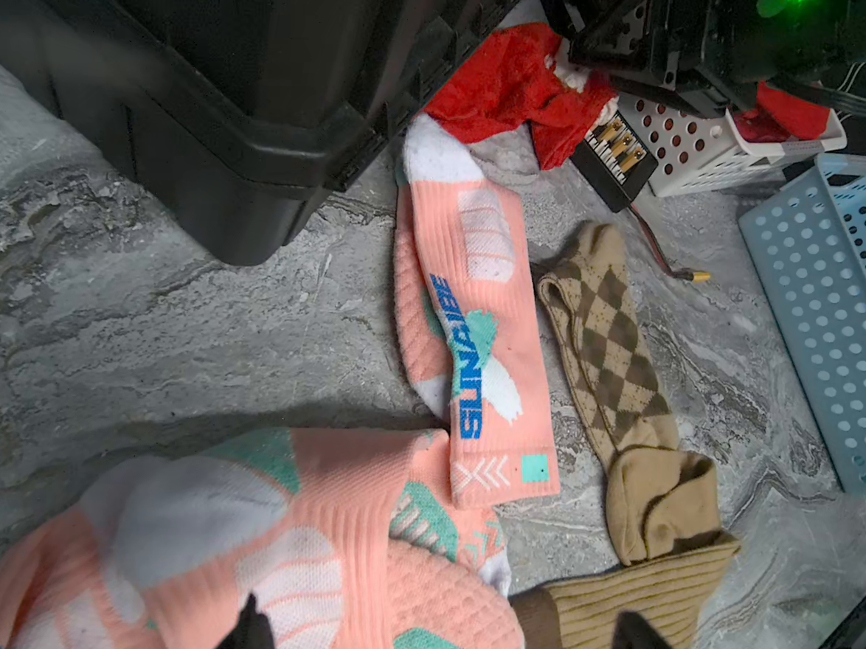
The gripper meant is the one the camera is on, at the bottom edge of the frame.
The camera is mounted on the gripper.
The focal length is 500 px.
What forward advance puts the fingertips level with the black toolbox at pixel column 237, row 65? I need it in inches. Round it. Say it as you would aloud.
Four inches.
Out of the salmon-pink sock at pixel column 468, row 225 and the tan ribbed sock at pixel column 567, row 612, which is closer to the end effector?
The tan ribbed sock.
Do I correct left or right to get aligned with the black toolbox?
Left.
